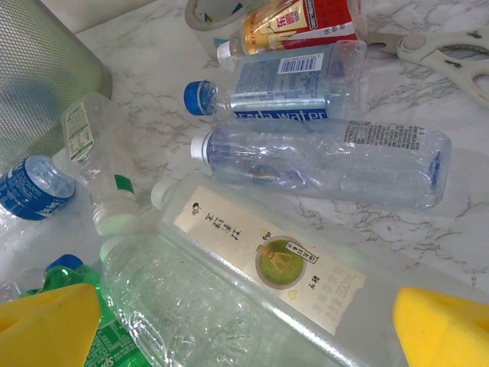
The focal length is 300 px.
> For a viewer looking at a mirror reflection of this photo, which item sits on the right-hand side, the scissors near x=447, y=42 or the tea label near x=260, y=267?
the tea label
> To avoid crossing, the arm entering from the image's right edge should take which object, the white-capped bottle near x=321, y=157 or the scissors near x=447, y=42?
the scissors
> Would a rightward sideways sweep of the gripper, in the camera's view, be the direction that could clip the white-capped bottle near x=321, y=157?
yes
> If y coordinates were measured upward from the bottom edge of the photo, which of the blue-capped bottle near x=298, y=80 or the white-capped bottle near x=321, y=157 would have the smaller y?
the white-capped bottle
